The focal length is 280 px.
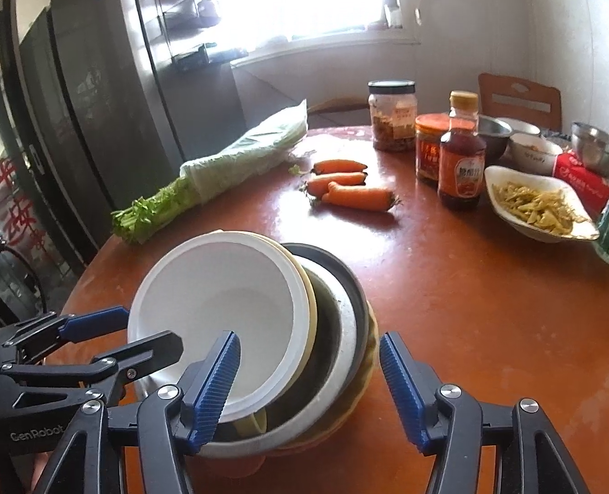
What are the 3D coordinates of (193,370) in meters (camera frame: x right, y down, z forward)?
(-0.039, 0.043, 0.086)

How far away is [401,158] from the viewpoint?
1.597ft

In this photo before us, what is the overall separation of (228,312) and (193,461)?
124 mm

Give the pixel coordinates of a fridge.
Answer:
(90, 111)

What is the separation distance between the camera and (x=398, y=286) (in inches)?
10.02

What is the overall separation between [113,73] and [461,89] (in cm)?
144.9

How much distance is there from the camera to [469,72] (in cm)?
96.1

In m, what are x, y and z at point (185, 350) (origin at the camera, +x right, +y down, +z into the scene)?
(-0.076, 0.064, 0.158)

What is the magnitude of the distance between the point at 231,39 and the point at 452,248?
1.406m

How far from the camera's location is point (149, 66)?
0.700 meters

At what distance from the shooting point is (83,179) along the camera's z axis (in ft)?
3.420

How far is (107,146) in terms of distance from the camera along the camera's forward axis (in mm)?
877

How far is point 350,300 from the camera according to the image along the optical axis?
0.157 meters

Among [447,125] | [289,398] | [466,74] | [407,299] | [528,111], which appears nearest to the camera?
[289,398]

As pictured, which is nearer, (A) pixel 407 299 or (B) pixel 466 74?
(A) pixel 407 299

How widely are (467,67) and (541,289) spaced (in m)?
1.270

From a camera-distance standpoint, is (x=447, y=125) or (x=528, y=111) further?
(x=528, y=111)

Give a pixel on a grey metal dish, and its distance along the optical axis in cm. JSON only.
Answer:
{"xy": [345, 316], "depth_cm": 14.7}

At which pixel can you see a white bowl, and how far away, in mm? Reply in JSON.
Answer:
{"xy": [222, 302], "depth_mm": 177}

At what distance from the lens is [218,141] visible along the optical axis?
1.147 m
